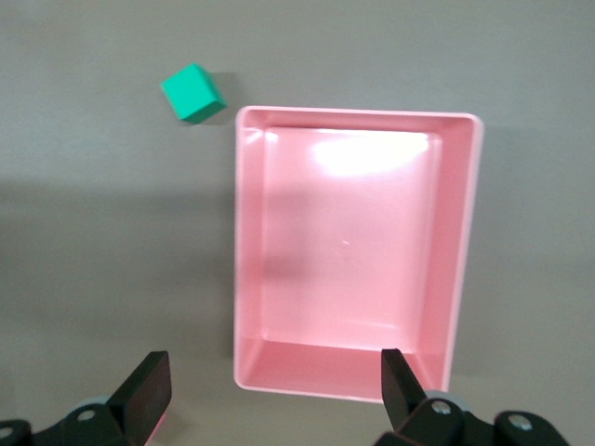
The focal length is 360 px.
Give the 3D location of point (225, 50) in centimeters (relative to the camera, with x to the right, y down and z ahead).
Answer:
(-9.4, -22.1, 45.5)

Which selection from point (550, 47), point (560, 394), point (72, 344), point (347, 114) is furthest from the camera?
point (72, 344)

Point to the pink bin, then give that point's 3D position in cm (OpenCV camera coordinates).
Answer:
(465, 233), at (17.1, 1.0, 37.0)

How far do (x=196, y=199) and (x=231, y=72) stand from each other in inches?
6.76

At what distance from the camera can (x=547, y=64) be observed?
1.375 feet

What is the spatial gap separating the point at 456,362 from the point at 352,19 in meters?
0.471

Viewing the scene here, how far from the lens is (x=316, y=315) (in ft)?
1.654

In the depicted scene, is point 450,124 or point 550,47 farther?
point 550,47

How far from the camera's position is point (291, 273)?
497 millimetres

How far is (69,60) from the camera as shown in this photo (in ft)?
1.567

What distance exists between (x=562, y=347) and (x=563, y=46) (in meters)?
0.377

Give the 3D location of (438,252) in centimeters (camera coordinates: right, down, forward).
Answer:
(16.9, 3.4, 43.7)

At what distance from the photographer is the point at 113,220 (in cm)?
51.1

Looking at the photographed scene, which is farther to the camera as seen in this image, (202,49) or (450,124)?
(202,49)

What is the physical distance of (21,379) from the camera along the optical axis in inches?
22.62

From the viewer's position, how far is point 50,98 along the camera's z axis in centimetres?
48.9

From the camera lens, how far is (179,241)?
506 mm

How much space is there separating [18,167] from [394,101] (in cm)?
53.1
